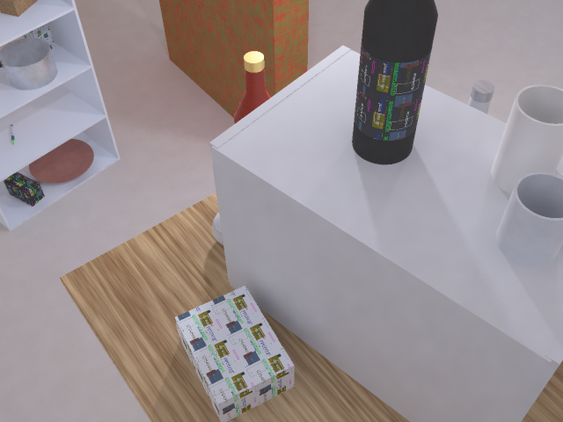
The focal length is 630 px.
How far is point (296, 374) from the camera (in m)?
0.928
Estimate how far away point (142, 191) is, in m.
2.448
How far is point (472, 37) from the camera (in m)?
3.089
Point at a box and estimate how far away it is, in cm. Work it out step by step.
Location: (235, 353)
Edges: (211, 301), (262, 402)
Size in pixels = sqrt((262 - 211)^2 + (402 - 301)^2) = 113 px
Real size: about 16.3 cm
Distance from the camera = focal length * real size / size in pixels = 630 * 16.3 / 113 = 90.9 cm
